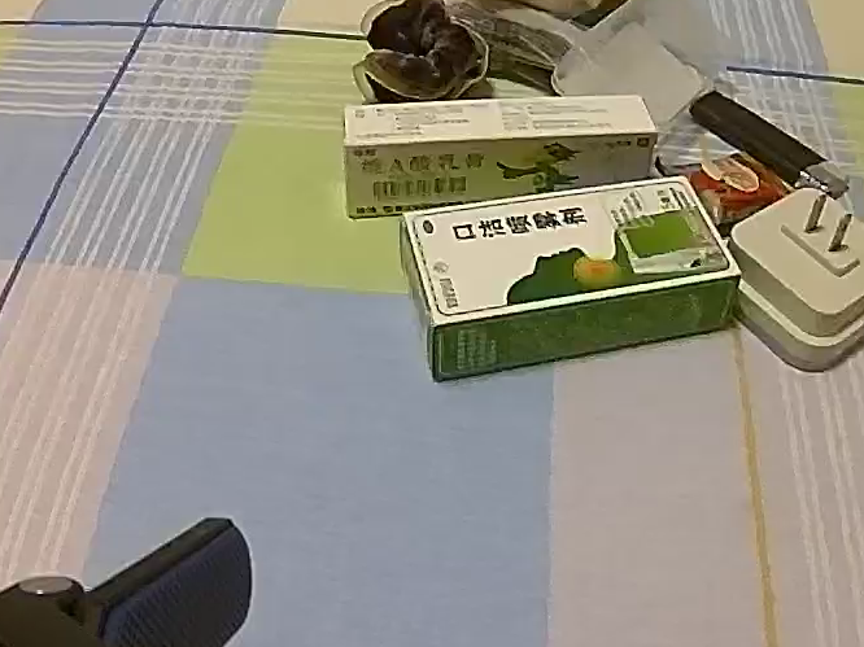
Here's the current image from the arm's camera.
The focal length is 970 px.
**With col = int(2 * x / width), which index would the white-green box at pixel (570, 274) get, column 0 or column 1?
[A] column 1
[B] column 0**
[A] column 1

**Sliding the white plug adapter straight sideways out of the frame, which way is the longer trip, left or right?
[A] right
[B] left**
[B] left

**To push the white plug adapter aside, should the gripper travel along the left or right part of the frame?
[A] left
[B] right**
[B] right

